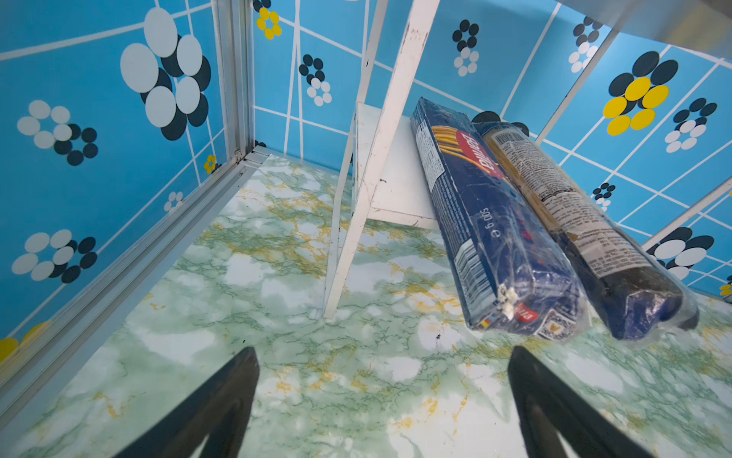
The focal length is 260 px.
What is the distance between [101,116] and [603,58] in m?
0.647

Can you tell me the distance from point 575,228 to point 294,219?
0.340 meters

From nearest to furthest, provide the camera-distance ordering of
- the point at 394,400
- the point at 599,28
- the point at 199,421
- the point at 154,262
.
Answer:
the point at 199,421 → the point at 394,400 → the point at 154,262 → the point at 599,28

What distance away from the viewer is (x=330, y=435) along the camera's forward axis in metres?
0.224

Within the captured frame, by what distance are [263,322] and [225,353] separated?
0.133ft

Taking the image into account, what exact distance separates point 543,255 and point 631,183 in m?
0.542

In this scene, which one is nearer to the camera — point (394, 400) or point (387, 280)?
point (394, 400)

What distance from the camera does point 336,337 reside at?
28.4 centimetres

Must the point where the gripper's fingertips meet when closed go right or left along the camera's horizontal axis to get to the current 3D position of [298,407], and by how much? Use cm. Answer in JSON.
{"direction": "left", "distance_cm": 7.5}

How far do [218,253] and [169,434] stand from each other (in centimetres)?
29.5

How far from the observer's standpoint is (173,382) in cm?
21.8

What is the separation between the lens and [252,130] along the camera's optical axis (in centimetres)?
49.9

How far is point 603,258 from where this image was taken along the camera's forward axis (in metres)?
0.197

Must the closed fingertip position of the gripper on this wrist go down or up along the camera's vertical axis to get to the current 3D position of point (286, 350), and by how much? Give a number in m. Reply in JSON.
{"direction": "down", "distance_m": 0.081}

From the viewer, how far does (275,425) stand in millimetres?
217

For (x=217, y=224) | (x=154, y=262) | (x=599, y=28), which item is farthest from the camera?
(x=599, y=28)

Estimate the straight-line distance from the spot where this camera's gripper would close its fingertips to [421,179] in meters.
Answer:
0.180

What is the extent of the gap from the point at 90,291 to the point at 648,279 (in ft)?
1.671

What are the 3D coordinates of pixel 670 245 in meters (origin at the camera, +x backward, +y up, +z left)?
(-0.575, -0.072, -0.648)

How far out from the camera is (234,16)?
1.210 feet

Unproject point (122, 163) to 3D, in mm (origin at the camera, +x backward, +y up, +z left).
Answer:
(-289, 52, 294)

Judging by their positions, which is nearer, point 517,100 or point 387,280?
point 387,280

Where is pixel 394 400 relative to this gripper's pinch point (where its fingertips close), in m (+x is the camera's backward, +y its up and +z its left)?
(-0.163, -0.126, -0.013)

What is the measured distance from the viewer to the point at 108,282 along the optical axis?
0.932 ft

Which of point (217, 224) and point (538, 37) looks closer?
point (217, 224)

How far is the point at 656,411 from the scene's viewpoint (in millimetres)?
336

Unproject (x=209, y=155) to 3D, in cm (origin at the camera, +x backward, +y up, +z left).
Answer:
(-43.8, 9.2, 29.6)
